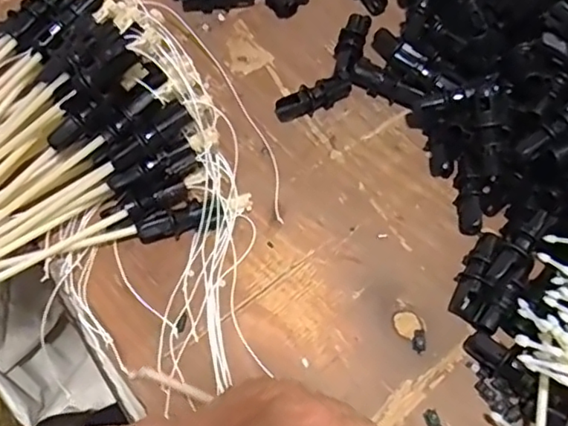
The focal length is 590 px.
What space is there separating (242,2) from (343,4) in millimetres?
97

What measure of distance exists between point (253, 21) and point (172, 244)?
228mm

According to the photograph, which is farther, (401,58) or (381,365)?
(401,58)

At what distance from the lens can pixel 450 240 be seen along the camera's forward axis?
46.5 centimetres

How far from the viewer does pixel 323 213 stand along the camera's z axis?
47.3 cm

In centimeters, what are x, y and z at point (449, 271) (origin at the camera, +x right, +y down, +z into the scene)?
(12.8, 4.6, 45.5)

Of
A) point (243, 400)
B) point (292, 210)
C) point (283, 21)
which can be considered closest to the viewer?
point (243, 400)

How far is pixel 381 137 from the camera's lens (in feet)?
1.644

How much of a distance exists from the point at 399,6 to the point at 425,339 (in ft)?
1.040

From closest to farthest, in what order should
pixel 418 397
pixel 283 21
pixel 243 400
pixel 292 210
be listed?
pixel 243 400 → pixel 418 397 → pixel 292 210 → pixel 283 21

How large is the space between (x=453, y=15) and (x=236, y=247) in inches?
11.16

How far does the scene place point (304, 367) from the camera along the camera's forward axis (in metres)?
0.423

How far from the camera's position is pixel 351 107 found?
0.513 m

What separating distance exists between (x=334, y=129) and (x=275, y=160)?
0.059m

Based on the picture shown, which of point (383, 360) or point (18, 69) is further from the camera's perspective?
point (18, 69)

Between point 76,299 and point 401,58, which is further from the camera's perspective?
point 401,58

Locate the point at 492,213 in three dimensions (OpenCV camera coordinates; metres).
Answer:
(0.169, 0.000, 0.475)

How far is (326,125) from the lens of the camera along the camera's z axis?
1.663ft

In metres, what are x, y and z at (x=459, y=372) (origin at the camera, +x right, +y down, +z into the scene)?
(0.127, 0.115, 0.426)

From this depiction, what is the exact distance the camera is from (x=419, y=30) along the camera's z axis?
519 mm

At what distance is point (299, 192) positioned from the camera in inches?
18.87

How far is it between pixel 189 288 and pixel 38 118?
16.5cm

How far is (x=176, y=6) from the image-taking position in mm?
558
